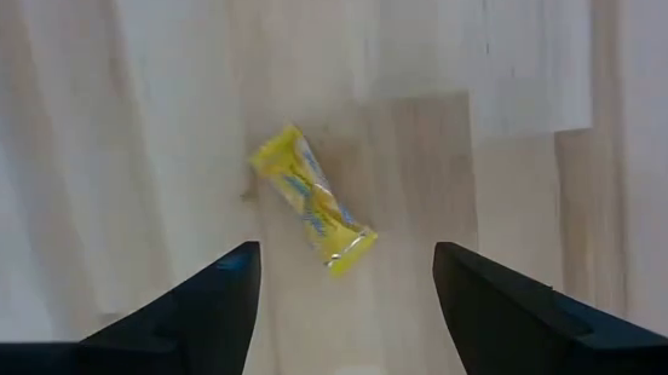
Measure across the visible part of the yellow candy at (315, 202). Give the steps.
True span ≈ 5.8 cm
Edge pixels: (270, 141), (357, 258)
Span in pixels = sqrt((357 - 270)^2 + (258 - 141)^2) = 146 px
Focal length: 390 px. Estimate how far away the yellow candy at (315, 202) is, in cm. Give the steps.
Depth = focal length * true span / span in pixels = 390 * 5.8 / 146 = 15.5 cm
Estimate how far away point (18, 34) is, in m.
0.165
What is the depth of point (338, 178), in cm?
16.0
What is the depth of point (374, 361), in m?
0.174
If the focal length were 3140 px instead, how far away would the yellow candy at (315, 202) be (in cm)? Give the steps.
Depth = focal length * true span / span in pixels = 3140 * 5.8 / 146 = 124.7 cm
